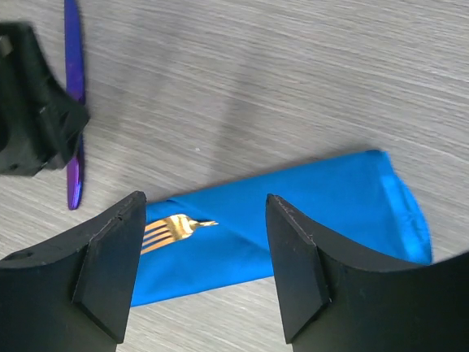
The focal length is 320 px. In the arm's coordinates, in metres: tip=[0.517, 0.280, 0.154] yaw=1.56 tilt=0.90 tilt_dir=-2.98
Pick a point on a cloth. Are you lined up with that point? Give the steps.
Cloth: at (353, 193)
Where the gripper would land if lowered straight down: (235, 187)
Offset right in the picture: about 0.089 m
Offset up in the picture: about -0.001 m
Picture right, in the arm's axes = (cos(yaw), sin(yaw)) = (cos(1.56), sin(1.56)) = (0.011, 1.000)
Picture up, in the arm's axes = (-sin(yaw), cos(yaw)) = (-1.000, 0.011)
Move = offset right * picture right + offset up * picture up = 0.089 * (0.011, 1.000) + (-0.001) * (-1.000, 0.011) = (0.002, 0.089) m
Target = tip + move = (0.517, 0.280) + (0.002, 0.089) = (0.519, 0.369) m
Distance to move = sqrt(0.002^2 + 0.089^2) = 0.089 m
Lined up (within 0.02 m)? 0.089 >= 0.02, so no
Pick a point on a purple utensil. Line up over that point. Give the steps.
Purple utensil: at (74, 54)
Where the gripper would land if lowered straight down: (235, 187)
Offset right in the picture: about -0.155 m
Offset up in the picture: about 0.122 m
Picture right, in the arm's axes = (cos(yaw), sin(yaw)) = (cos(1.56), sin(1.56)) = (0.011, 1.000)
Picture up, in the arm's axes = (-sin(yaw), cos(yaw)) = (-1.000, 0.011)
Move = offset right * picture right + offset up * picture up = -0.155 * (0.011, 1.000) + 0.122 * (-1.000, 0.011) = (-0.124, -0.154) m
Target = tip + move = (0.517, 0.280) + (-0.124, -0.154) = (0.393, 0.126) m
Distance to move = sqrt((-0.124)^2 + (-0.154)^2) = 0.198 m
Lined up before the move (within 0.02 m)? 0.198 >= 0.02, so no
